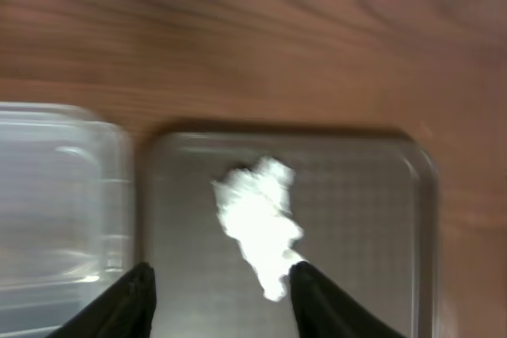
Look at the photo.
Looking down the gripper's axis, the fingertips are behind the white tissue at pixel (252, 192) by 0.163 meters.
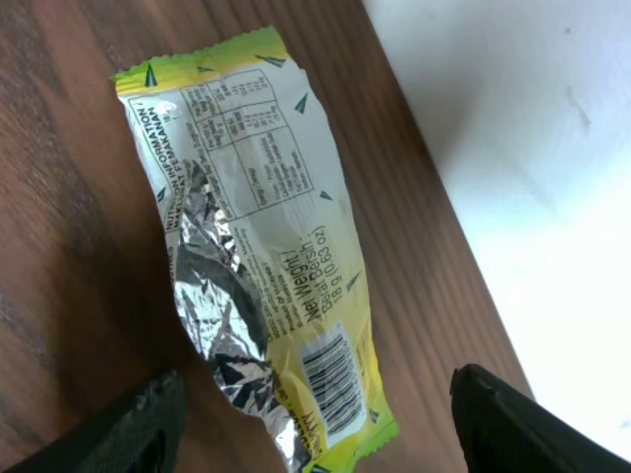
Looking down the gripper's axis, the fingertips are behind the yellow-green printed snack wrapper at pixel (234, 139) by 0.029 meters.
